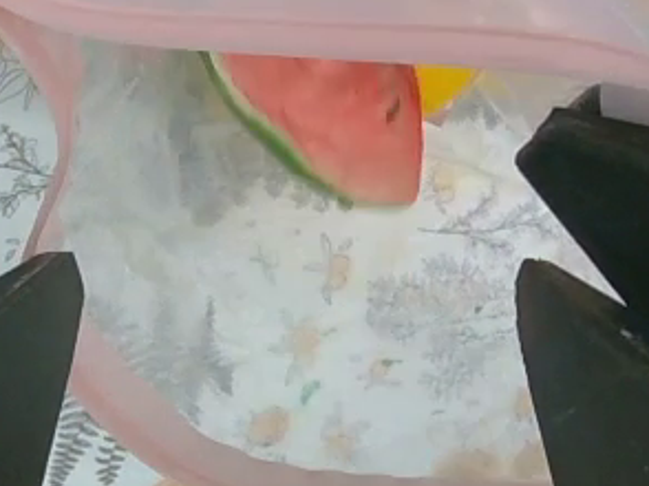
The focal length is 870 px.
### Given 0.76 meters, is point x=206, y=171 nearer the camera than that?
Yep

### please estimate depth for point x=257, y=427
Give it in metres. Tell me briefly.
Estimated at 0.397 meters.

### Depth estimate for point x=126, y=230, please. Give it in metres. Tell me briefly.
0.347 meters.

